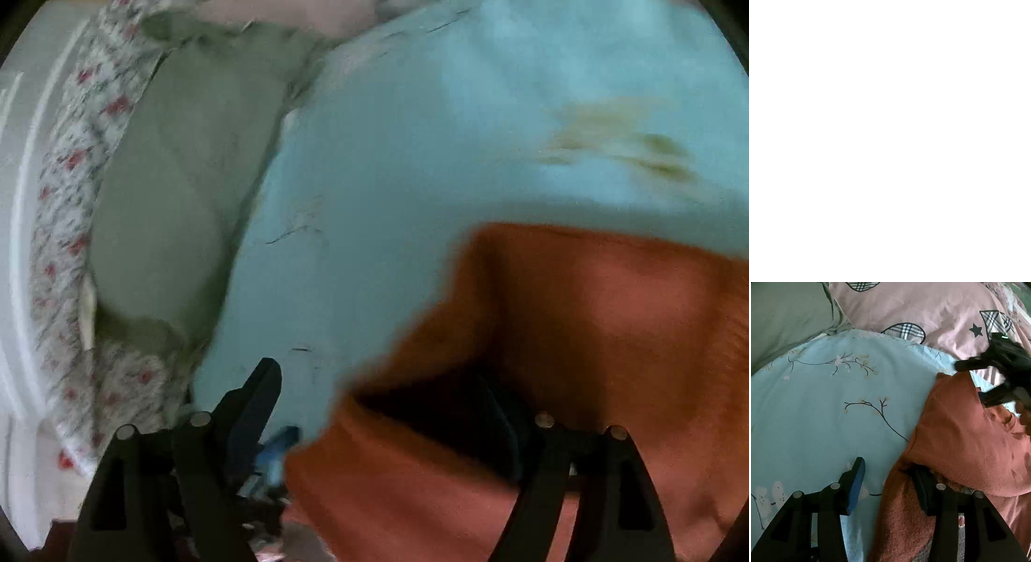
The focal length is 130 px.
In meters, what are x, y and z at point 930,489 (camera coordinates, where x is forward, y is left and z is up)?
(0.076, -0.026, -0.043)

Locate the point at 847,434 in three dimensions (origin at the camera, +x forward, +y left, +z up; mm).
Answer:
(134, 46, -13)

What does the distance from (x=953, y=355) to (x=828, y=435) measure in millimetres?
412

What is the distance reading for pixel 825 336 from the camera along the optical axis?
28.1 centimetres

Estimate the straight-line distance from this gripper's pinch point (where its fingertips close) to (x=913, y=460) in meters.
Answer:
0.030

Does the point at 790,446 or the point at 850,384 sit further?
the point at 850,384

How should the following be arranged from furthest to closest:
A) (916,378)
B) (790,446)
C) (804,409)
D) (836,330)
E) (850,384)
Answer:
(836,330), (916,378), (850,384), (804,409), (790,446)

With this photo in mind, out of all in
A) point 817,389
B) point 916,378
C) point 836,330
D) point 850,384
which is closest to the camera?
point 817,389

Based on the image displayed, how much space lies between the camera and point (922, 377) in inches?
9.77

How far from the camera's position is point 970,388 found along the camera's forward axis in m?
0.178

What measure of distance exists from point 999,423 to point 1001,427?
1.5cm

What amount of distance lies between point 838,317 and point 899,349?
23.9 cm

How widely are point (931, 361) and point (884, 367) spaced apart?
147mm

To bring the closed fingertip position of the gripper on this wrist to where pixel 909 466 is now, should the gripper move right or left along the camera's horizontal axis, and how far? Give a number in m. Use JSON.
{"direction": "right", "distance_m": 0.021}

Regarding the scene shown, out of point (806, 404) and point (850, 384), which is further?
point (850, 384)

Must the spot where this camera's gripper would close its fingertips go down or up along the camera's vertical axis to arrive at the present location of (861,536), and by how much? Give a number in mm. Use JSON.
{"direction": "down", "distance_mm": 48}

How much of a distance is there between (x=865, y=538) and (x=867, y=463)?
6.9cm

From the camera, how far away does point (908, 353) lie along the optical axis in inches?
11.74

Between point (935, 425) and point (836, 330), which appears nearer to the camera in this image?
point (935, 425)

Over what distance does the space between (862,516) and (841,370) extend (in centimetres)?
21.2

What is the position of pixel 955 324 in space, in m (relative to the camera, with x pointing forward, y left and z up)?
(0.281, -0.195, 0.293)

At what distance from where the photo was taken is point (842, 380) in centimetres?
18.9

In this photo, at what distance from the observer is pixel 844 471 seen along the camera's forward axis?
10.6cm

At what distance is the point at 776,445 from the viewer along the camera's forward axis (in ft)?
0.315

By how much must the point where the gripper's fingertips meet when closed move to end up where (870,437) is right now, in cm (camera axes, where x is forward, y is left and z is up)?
(0.9, 1.8, 2.3)

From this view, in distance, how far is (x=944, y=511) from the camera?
53 millimetres

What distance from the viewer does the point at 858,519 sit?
81 mm
